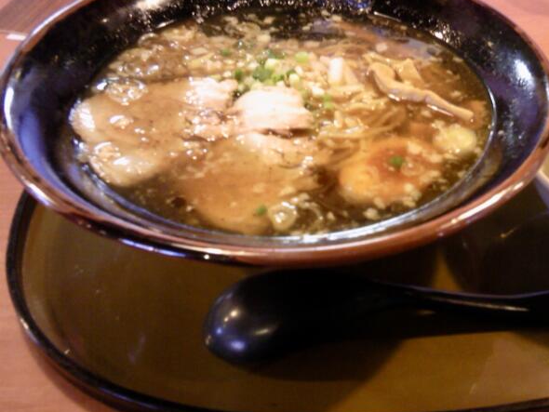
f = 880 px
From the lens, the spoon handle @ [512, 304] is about three hundred seventy millimetres away.
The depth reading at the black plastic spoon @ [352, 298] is three hundred sixty-two millimetres.
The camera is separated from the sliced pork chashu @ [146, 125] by four hundred fifteen millimetres.
